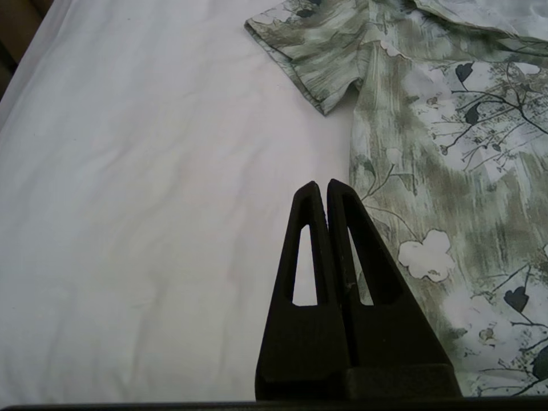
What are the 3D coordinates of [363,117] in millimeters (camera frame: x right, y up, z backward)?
(84, 83, -345)

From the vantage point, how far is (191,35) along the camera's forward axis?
44.6cm

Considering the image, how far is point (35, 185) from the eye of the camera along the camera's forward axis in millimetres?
362

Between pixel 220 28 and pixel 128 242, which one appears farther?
pixel 220 28

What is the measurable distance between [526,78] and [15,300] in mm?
505

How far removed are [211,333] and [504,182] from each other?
278 mm

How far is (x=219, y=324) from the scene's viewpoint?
0.288 meters

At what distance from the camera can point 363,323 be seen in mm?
77

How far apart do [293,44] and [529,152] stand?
0.269 metres

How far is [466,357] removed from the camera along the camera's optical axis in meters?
0.251

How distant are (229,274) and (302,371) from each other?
0.781 ft

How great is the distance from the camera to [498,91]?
13.61 inches

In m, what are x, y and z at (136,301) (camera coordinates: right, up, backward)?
(-0.111, -0.077, -0.302)

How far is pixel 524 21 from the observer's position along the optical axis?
0.405 metres

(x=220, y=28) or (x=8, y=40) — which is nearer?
(x=220, y=28)

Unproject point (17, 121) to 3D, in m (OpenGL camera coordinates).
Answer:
(-0.271, 0.089, -0.405)

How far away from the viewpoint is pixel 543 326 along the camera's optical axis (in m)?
0.255

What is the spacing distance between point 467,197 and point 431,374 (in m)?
0.287

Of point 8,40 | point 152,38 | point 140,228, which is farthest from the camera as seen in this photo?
point 8,40

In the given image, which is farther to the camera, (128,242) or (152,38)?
(152,38)

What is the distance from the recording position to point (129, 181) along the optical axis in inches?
14.00

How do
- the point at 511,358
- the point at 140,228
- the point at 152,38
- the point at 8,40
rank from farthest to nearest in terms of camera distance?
the point at 8,40 > the point at 152,38 > the point at 140,228 > the point at 511,358

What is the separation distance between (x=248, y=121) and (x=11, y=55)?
136.4cm
